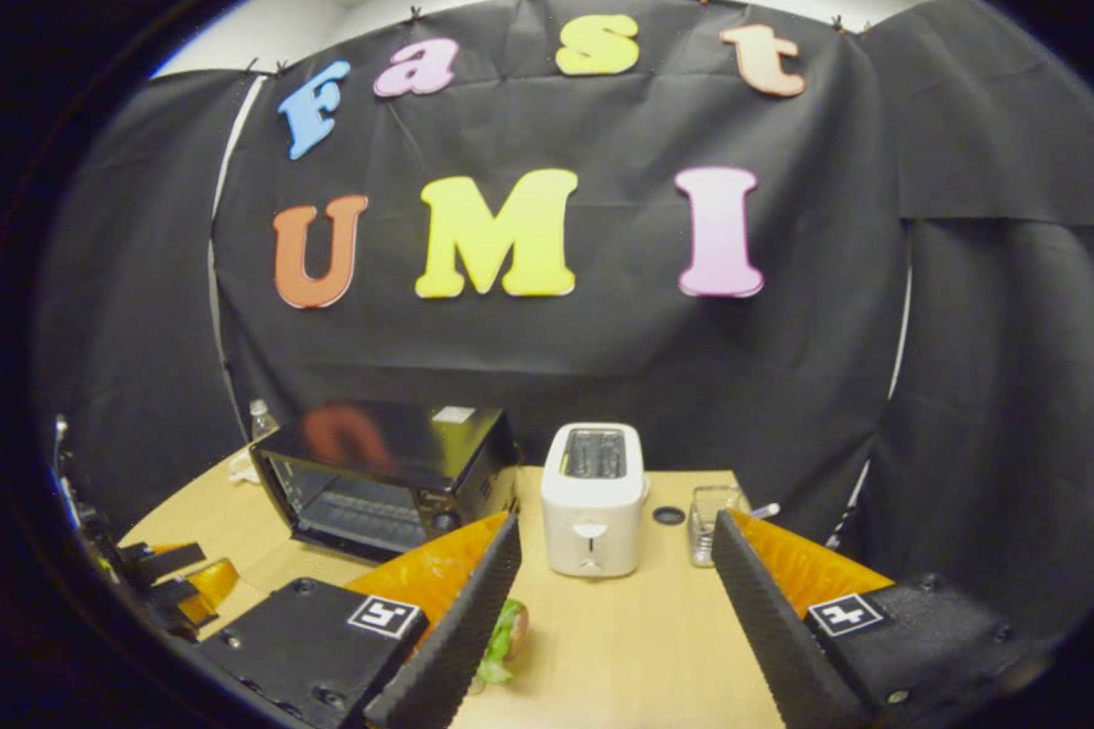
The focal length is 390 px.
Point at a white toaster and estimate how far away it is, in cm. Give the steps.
Position in the image: (595, 480)
Edge pixels: (542, 500), (644, 500)
Size in pixels = 644 - 542 = 102 px
Actual size ≈ 12.2 cm
Distance from the camera = focal length * actual size / size in pixels = 390 * 12.2 / 102 = 46.6 cm
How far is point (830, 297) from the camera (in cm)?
72.4
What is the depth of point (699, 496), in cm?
53.7
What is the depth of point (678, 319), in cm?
78.8
